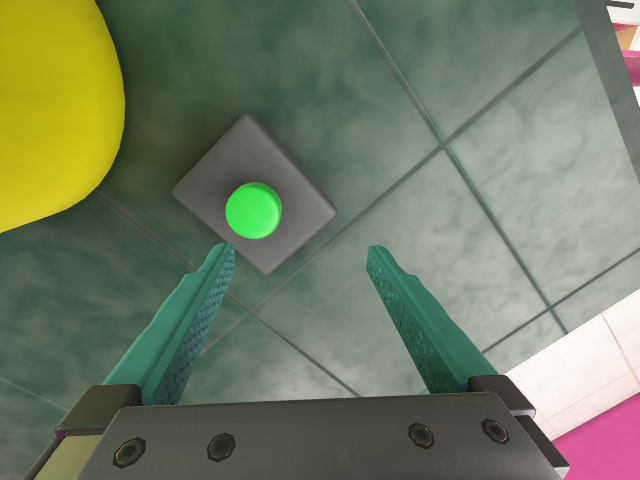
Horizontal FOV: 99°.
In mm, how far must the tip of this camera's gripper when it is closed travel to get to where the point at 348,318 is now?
202

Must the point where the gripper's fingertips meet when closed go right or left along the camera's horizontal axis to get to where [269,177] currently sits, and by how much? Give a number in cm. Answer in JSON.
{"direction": "left", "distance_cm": 3.4}

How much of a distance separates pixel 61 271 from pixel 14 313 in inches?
3.19

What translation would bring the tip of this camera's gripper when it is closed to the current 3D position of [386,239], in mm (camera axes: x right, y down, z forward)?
(85, -11, 139)

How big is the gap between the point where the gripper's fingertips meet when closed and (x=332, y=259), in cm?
14.5

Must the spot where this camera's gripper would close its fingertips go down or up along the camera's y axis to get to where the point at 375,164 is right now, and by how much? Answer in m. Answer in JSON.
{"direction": "up", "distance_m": 0.086}

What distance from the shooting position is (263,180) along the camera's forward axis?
24.1cm

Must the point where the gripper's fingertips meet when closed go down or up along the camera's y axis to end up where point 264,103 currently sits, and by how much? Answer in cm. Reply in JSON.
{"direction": "up", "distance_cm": 13.3}

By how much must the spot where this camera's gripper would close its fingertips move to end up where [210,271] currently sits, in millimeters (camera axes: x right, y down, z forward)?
(-40, 4, -42)

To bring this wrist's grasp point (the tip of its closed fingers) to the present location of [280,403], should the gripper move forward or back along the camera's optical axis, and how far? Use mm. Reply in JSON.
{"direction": "back", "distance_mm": 111}

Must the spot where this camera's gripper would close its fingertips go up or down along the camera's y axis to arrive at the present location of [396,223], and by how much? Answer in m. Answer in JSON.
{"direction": "up", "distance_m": 0.029}

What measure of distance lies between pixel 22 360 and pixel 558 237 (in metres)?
0.655

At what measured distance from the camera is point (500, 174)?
0.290m

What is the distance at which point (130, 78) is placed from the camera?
23.0 cm

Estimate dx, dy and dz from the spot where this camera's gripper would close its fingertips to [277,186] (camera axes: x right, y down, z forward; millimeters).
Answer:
(-27, -58, 77)

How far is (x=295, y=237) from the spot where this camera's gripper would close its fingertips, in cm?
9.8

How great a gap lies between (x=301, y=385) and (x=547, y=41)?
46.6 cm

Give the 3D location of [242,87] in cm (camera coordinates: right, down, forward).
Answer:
(-6.8, -13.4, 23.9)

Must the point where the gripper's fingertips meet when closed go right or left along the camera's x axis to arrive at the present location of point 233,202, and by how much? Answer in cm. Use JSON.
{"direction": "left", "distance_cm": 5.7}

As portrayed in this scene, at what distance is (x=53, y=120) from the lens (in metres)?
0.168
